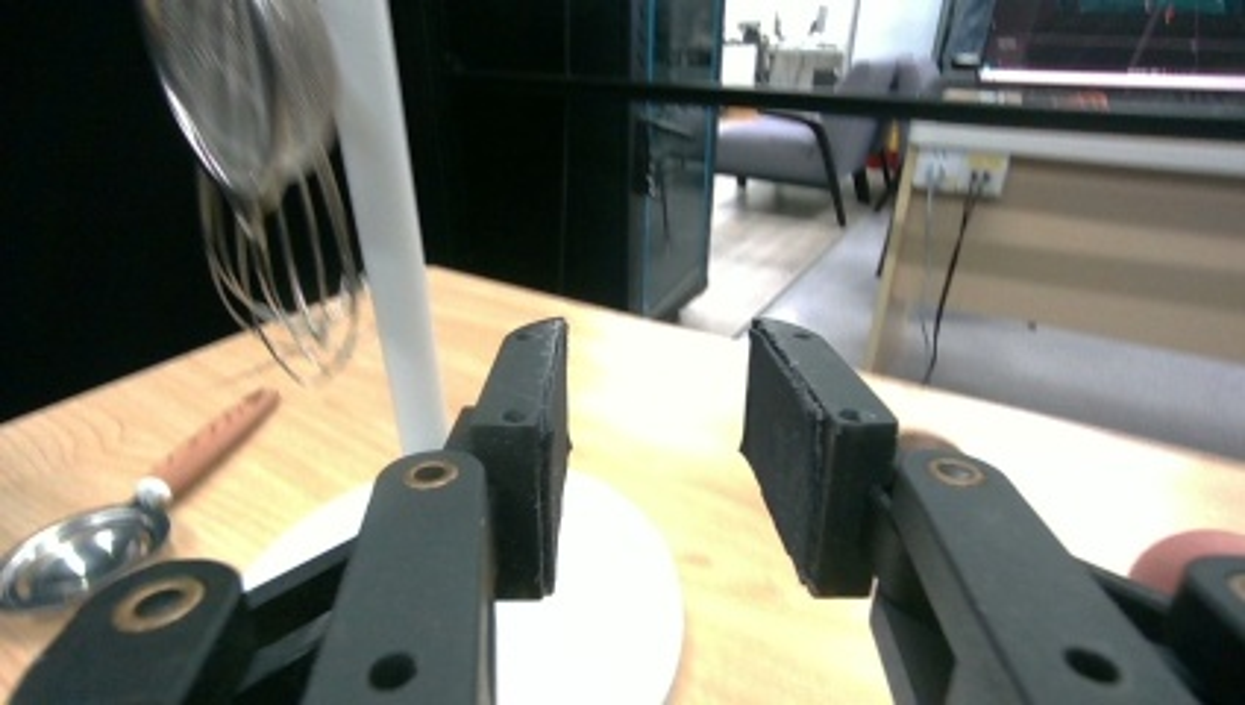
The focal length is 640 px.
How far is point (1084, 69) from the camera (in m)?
1.38
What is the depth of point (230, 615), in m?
0.05
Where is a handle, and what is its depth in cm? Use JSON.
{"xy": [192, 459], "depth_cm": 37.8}
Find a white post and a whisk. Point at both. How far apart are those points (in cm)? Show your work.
White post: at (368, 121), depth ≈ 18.3 cm
Whisk: at (239, 51), depth ≈ 15.8 cm
Difference in the image plane ≈ 2.4 cm
Depth difference = 18.3 - 15.8 = 2.5 cm
Straight-line distance = √(difference in the image plane² + depth difference²) = √(2.4² + 2.5²) = 3.5 cm
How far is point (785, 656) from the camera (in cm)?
28.1
